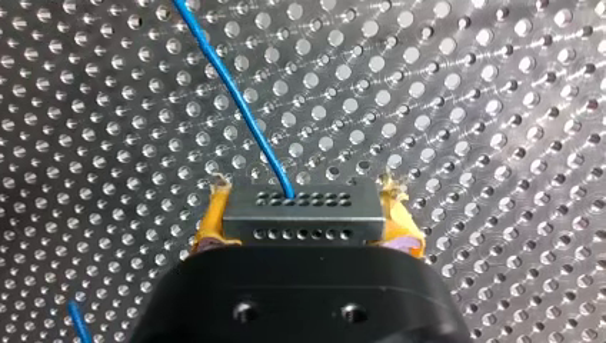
What is the range offset of pixel (70, 230) behind the grey connector near (300, 210)? Answer in a sentence.
Answer:
The depth of pixel (70, 230) minus the depth of the grey connector near (300, 210) comes out to 20.8 centimetres.
dist pixel (199, 100) to the grey connector near (300, 210)? Answer in a sentence.
Answer:
A straight line from pixel (199, 100) to the grey connector near (300, 210) would be 18.3 centimetres long.
How far into the scene is pixel (480, 235), counting from the camera? Answer in a sentence.
Answer:
From where the picture was taken, pixel (480, 235) is about 27.0 centimetres away.
Measure pixel (112, 197) to pixel (70, 230), straight line. Answer in a sentence.
Answer:
The distance separating pixel (112, 197) and pixel (70, 230) is roughly 4.8 centimetres.
camera to pixel (199, 100) distance pls
Answer in a sentence.
Answer:
The range from the camera to pixel (199, 100) is 27.5 centimetres.
Which one is closer to the lens, pixel (300, 139) or pixel (382, 312), in this image? Answer in a sentence.
Answer:
Of pixel (300, 139) and pixel (382, 312), the shallower in depth is pixel (382, 312).
Please report the distance between the lens and pixel (576, 46). Answer in a sentence.
Answer:
Looking through the camera, pixel (576, 46) is about 23.0 centimetres away.
